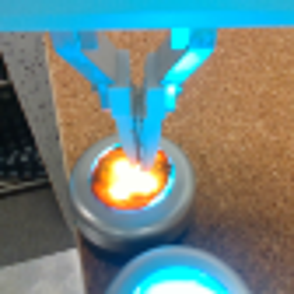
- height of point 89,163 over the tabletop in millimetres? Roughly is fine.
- 38 mm.
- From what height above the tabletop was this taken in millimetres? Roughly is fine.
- 196 mm.
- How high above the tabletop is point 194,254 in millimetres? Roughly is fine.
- 39 mm.
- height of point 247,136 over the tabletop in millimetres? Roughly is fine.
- 0 mm.
